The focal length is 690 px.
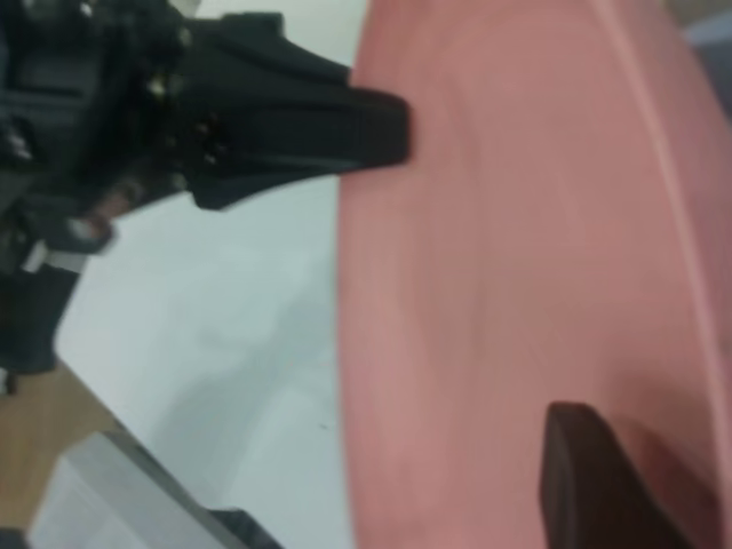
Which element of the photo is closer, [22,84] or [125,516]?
[22,84]

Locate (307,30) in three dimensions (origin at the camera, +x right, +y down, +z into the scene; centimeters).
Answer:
(-4.9, -23.1, 64.7)

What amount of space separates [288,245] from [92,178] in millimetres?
357

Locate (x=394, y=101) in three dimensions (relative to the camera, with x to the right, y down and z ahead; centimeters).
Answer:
(1.2, -6.4, 24.8)

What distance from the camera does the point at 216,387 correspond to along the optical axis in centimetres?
61.3

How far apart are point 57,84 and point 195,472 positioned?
426 millimetres

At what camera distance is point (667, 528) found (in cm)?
8.6

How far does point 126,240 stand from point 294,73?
1.993 ft

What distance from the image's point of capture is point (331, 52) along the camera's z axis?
61.3 centimetres

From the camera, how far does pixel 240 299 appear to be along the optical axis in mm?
627

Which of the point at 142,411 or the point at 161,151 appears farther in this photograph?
the point at 142,411

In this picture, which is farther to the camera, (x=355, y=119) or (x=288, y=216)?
(x=288, y=216)

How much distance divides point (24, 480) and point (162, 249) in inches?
62.96

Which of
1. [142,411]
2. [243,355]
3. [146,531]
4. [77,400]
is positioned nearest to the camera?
[243,355]

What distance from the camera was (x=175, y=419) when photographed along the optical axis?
640 millimetres

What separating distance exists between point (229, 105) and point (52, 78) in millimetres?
61

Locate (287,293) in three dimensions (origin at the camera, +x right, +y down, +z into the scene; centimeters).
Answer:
(-6.1, 1.1, 58.6)

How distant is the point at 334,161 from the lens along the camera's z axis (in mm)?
254

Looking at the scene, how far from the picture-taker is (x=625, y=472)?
0.099 m

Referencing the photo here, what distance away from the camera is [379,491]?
273 mm

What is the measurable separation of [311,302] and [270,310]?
5.1cm

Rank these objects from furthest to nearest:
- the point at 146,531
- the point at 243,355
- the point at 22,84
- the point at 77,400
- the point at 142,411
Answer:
the point at 77,400 > the point at 146,531 > the point at 142,411 > the point at 243,355 > the point at 22,84

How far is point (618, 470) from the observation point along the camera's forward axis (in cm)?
9.9
